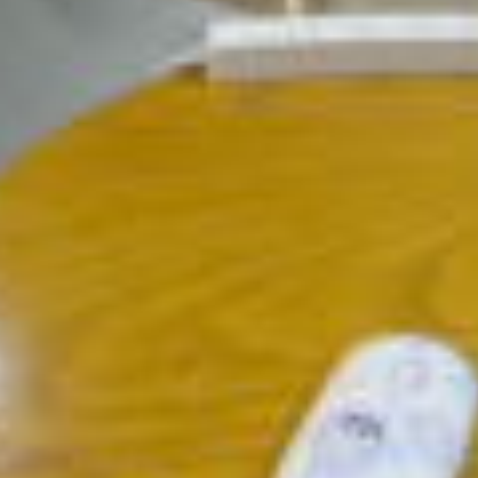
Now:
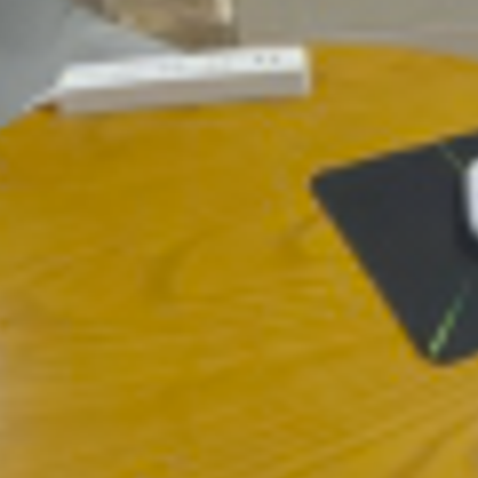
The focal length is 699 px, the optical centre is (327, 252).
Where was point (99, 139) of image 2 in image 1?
[268, 110]
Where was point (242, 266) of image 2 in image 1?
out of view
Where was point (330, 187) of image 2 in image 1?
out of view
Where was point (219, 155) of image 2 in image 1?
[440, 135]
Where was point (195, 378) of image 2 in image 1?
out of view
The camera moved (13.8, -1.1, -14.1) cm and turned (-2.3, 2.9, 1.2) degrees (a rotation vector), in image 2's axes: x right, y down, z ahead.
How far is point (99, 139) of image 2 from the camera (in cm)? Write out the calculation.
Same point in image 1: (268, 110)
Lens distortion: too large to triangulate
Depth by eye ≈ 59.3 cm
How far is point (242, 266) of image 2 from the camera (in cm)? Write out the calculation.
Same point in image 1: out of view, so can't triangulate
Depth by eye ≈ 48.1 cm
